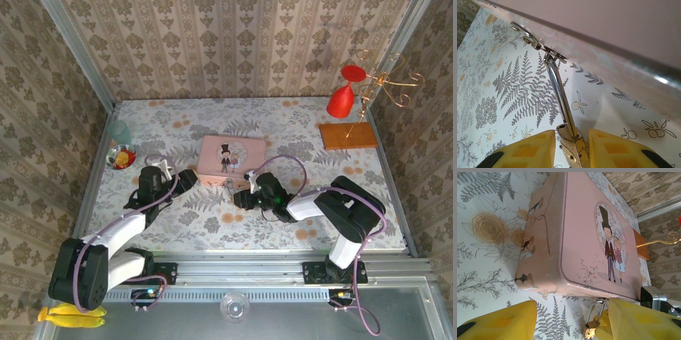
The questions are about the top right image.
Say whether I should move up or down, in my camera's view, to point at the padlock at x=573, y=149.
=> down
